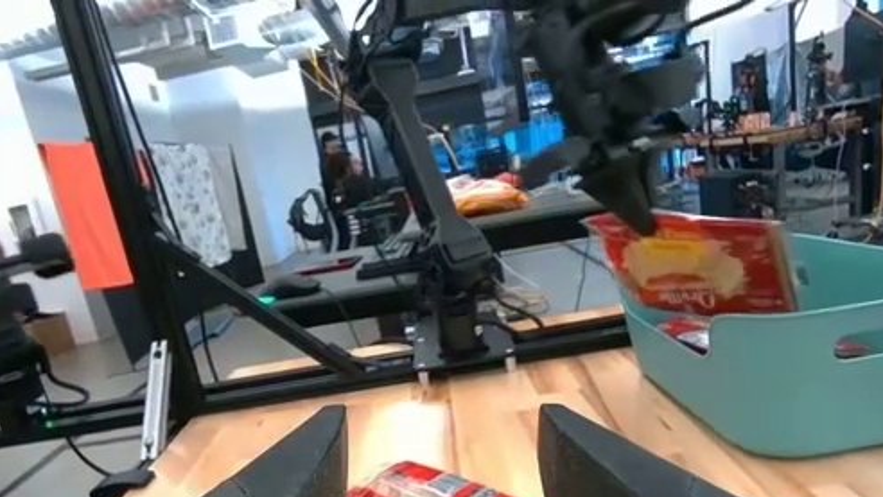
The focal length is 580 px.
(1) Do we move right or left to line up with the tub near (830, 366)?
Solution: Easy: right.
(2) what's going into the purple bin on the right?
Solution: The bin is teal; a red Orville package.
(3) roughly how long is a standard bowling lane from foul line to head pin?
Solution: About 60 feet (18 m).
(4) How far is the tub near (830, 366) in front of your fingers, counting only the gripper's forward direction?
Solution: 25.4 cm in the pointing direction.
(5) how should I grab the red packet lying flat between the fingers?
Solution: Pinch it gently by an edge and lift slowly so it doesn't tear.
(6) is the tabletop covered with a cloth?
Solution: No, it's bare wood.
